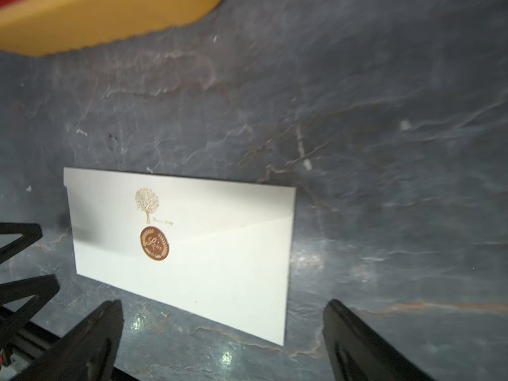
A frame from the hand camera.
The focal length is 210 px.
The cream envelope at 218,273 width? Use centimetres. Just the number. 11.0
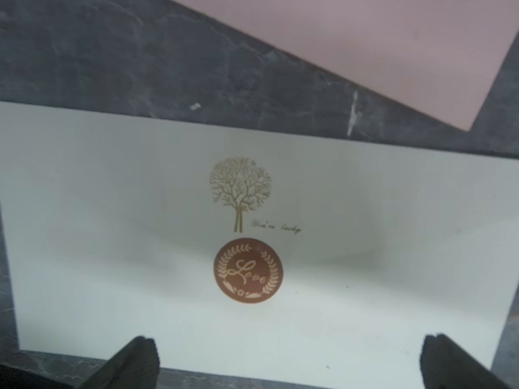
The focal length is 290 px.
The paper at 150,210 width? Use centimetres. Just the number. 11.4
